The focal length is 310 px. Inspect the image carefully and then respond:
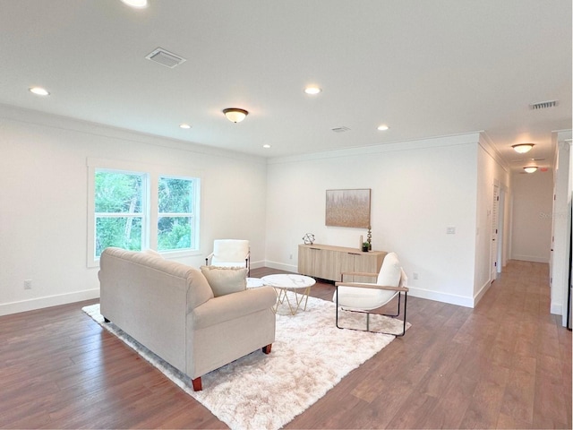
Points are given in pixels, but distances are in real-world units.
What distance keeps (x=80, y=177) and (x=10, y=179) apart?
0.78 metres

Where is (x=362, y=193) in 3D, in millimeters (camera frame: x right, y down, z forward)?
(1433, -399, 5824)

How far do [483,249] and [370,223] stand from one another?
1911mm

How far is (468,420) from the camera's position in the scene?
2.12 meters

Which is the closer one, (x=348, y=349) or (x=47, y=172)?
(x=348, y=349)

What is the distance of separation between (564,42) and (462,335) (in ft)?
9.73

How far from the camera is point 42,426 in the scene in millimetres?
1998

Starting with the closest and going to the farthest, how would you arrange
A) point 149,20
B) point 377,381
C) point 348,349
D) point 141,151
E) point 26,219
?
point 149,20, point 377,381, point 348,349, point 26,219, point 141,151

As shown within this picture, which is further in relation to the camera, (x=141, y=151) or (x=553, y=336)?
(x=141, y=151)

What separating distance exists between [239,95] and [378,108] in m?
1.61

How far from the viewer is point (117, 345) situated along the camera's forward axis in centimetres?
315

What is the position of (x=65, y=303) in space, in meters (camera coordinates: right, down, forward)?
(-3.17, 1.27, 4.42)

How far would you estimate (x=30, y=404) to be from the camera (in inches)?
87.4

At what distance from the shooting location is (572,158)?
381 cm

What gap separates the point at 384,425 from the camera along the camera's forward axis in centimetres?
207

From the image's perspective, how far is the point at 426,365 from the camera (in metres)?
2.87

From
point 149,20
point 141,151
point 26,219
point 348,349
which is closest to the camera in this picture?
point 149,20

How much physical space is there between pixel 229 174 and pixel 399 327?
4.45 m

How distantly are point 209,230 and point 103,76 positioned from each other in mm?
3757

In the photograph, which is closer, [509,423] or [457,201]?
[509,423]

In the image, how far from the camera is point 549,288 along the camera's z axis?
19.2ft

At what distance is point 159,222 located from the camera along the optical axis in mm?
5594

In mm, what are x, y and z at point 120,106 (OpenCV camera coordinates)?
(-2010, -1316, 3721)
